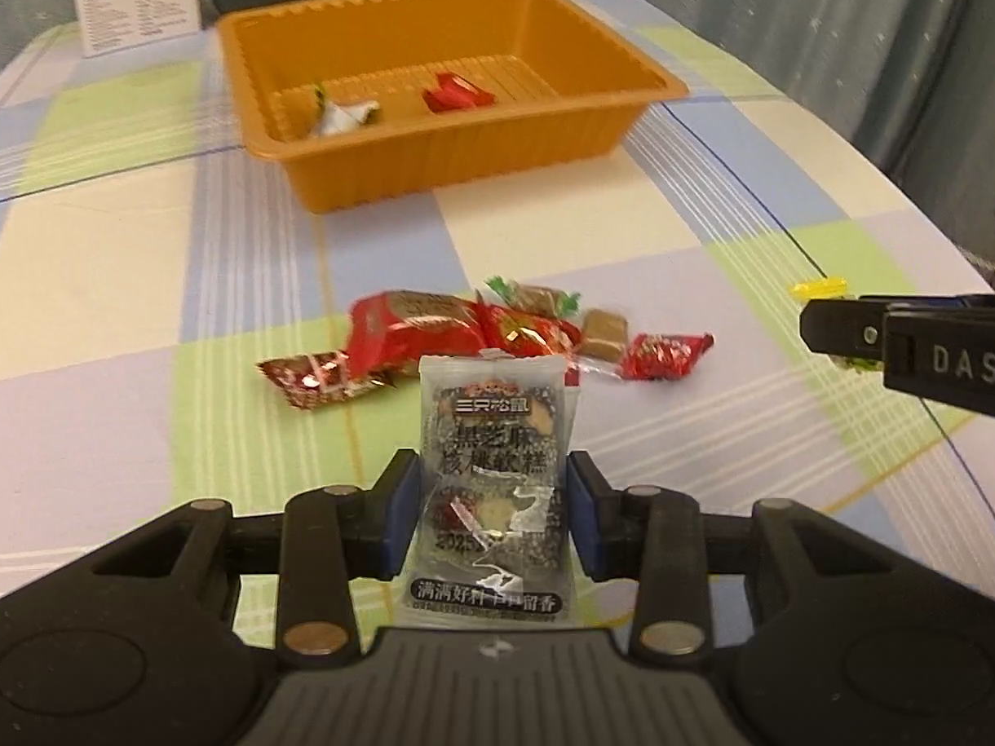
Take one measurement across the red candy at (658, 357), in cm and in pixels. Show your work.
Physical span ~ 3.6 cm
Opposite edges: (622, 357), (700, 357)
Span in pixels = 700 - 622 = 78 px
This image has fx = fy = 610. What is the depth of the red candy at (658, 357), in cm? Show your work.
Distance from the camera = focal length * physical span / span in pixels = 610 * 3.6 / 78 = 28.2 cm
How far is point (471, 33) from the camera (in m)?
0.466
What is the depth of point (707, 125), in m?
0.460
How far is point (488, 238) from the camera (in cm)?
33.4
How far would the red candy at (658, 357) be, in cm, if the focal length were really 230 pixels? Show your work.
Distance from the camera = focal length * physical span / span in pixels = 230 * 3.6 / 78 = 10.6 cm
